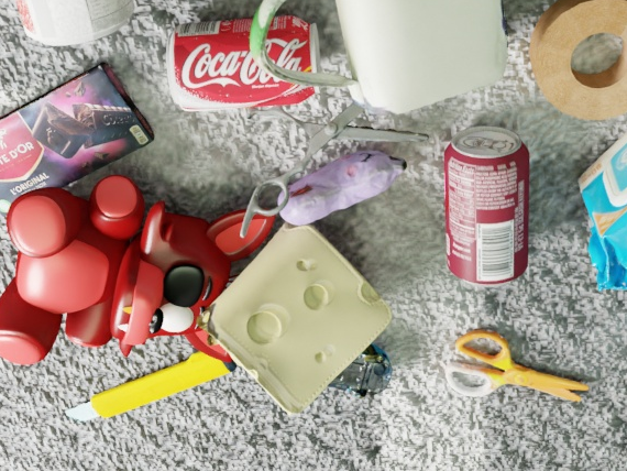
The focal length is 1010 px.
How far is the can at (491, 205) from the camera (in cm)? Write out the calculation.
Endpoints: (486, 126), (486, 284)
Real size ≈ 12.1 cm
Size in pixels = 284 - 126 = 158 px
Depth = focal length · real size / size in pixels = 1010 · 12.1 / 158 = 77.3 cm
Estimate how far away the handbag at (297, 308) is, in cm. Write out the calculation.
Endpoints: (238, 366), (347, 259)
Real size ≈ 11.9 cm
Size in pixels = √((347 - 238)² + (366 - 259)²) = 153 px
Depth = focal length · real size / size in pixels = 1010 · 11.9 / 153 = 78.6 cm
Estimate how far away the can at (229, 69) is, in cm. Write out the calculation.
Endpoints: (166, 68), (318, 57)
Real size ≈ 11.0 cm
Size in pixels = √((318 - 166)² + (68 - 57)²) = 152 px
Depth = focal length · real size / size in pixels = 1010 · 11.0 / 152 = 73.1 cm
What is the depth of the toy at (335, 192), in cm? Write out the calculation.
Endpoints: (279, 215), (403, 161)
Real size ≈ 10.3 cm
Size in pixels = √((403 - 279)² + (215 - 161)²) = 135 px
Depth = focal length · real size / size in pixels = 1010 · 10.3 / 135 = 77.1 cm
